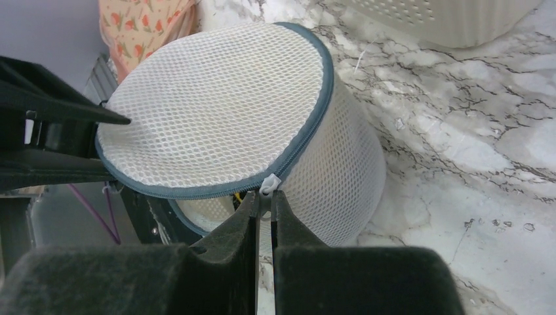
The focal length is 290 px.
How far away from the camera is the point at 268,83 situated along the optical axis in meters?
0.179

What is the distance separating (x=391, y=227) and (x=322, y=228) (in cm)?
11.0

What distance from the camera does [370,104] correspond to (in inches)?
10.94

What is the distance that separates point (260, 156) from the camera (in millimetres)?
151

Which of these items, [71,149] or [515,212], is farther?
[515,212]

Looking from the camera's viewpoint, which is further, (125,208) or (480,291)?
(125,208)

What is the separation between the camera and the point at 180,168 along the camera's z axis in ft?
0.514

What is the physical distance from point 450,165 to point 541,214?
0.065 metres

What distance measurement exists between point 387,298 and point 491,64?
26.5cm

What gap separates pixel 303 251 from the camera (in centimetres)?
3.4

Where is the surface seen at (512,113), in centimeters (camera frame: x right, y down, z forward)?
(17.6, -3.5, 21.3)

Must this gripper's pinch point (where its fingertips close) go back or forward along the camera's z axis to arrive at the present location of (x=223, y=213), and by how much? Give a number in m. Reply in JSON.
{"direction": "forward", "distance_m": 0.022}

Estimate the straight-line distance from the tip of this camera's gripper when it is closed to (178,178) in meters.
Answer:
0.049

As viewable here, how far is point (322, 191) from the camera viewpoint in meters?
0.167

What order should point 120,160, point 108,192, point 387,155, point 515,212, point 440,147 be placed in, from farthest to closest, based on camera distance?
point 108,192
point 387,155
point 440,147
point 515,212
point 120,160

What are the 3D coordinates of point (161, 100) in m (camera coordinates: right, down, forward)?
(-0.078, -0.039, 0.186)

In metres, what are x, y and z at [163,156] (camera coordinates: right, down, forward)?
(-0.067, -0.002, 0.164)

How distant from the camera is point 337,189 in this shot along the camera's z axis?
17.3cm

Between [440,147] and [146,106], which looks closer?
[146,106]

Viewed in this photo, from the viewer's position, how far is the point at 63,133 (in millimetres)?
178

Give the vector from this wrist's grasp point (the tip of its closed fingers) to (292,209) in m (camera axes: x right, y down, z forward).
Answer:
(0.014, 0.010, 0.009)

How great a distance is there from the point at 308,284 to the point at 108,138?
183 millimetres

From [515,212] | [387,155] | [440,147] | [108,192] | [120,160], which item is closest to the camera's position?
[120,160]

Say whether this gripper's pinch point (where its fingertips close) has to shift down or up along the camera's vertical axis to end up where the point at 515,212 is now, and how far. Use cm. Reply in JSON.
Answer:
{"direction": "down", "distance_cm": 2.1}

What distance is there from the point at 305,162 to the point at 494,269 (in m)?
0.174

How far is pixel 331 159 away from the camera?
0.168m

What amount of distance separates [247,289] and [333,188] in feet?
0.362
